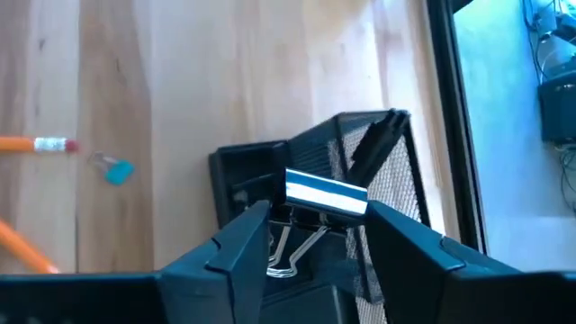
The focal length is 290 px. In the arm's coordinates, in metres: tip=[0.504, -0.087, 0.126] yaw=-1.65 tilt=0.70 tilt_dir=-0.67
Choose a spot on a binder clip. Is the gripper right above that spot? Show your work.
Binder clip: pixel (315, 202)
Going straight down, the gripper lands at: (321, 211)
Gap right in the picture ≈ -0.010 m
Gap up in the picture ≈ 0.002 m
Picture right, in the arm's axes = (cos(yaw), sin(yaw)) = (cos(-1.65), sin(-1.65)) = (-0.079, -0.997)
Picture up, in the arm's axes = (-sin(yaw), cos(yaw)) = (0.997, -0.079)
Move = gap right × picture right + gap up × picture up = -0.010 × (-0.079, -0.997) + 0.002 × (0.997, -0.079) = (0.003, 0.010) m
New position = tip + move = (0.504, -0.087) + (0.003, 0.010) = (0.507, -0.077) m
Distance to move = √(0.003² + 0.010²) = 0.010 m
Lined up (within 0.02 m)? 0.010 < 0.02, so yes
